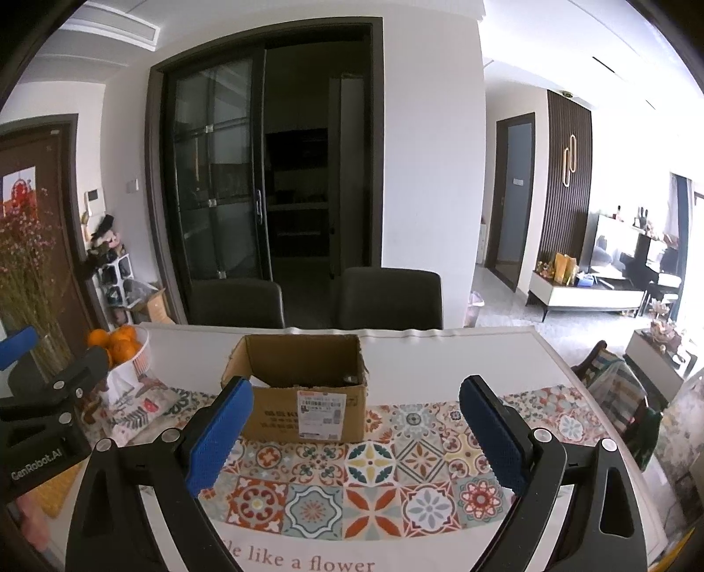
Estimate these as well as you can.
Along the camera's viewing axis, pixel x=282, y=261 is 356cm out.
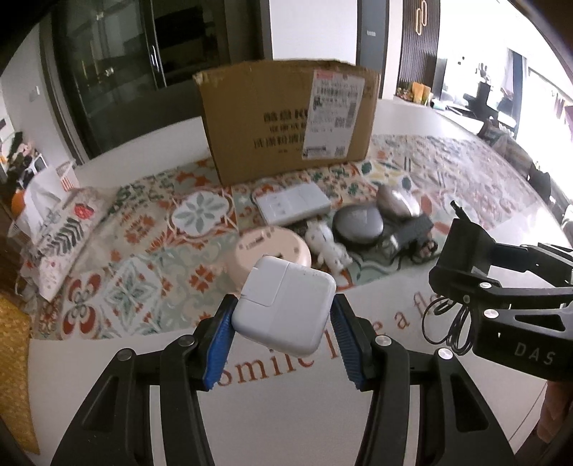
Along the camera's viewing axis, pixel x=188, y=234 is 24cm out.
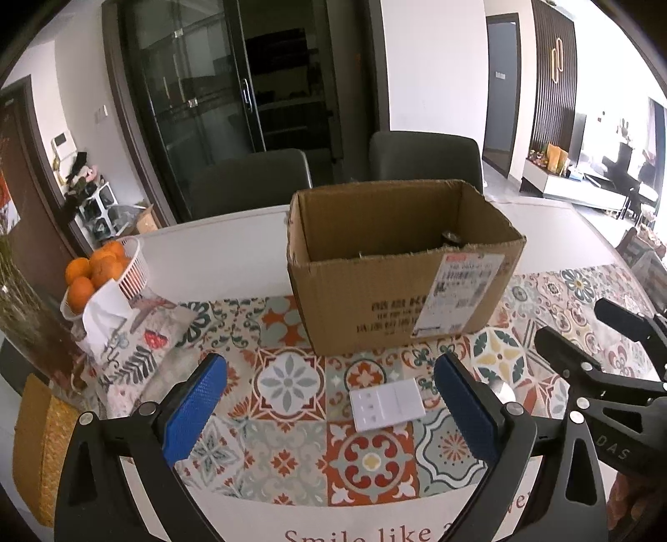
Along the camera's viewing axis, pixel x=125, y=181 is 124cm out.
